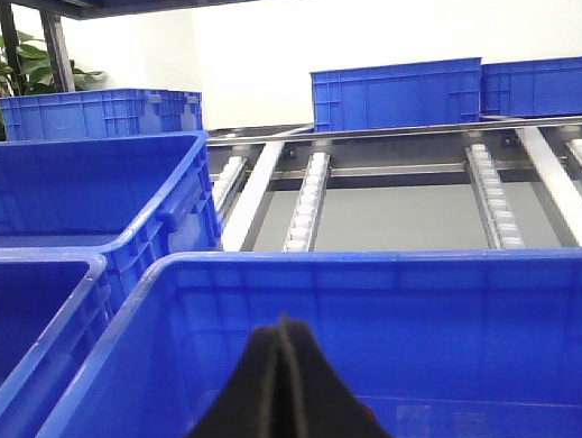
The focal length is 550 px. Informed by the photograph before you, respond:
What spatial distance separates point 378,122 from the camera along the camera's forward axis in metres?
1.396

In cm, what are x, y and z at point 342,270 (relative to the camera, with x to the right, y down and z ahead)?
(4.3, 4.2, 45.8)

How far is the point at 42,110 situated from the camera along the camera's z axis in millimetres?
1576

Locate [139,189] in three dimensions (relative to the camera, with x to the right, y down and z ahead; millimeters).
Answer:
(-231, -45, 833)

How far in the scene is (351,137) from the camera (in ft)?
3.509

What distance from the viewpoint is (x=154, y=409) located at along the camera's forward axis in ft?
1.484

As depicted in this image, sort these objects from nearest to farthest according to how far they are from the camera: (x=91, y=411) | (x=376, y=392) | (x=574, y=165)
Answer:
(x=91, y=411)
(x=376, y=392)
(x=574, y=165)

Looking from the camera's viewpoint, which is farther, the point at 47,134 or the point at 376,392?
the point at 47,134

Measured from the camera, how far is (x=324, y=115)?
1412 millimetres

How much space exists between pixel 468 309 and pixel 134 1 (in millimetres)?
1931

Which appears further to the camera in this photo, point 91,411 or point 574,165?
point 574,165

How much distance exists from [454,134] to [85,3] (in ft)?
5.117

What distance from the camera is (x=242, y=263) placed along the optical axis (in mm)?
472

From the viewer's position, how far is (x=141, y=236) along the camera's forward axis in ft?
1.847

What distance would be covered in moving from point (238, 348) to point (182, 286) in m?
0.083

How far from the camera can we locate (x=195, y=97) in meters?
1.877

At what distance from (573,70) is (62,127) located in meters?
1.436

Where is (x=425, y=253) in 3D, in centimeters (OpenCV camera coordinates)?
(10.8, 2.7, 44.6)

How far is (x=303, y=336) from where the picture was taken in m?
0.108

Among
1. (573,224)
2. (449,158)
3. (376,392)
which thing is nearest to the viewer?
(376,392)

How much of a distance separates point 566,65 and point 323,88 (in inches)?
26.76

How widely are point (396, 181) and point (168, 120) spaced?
0.933 metres
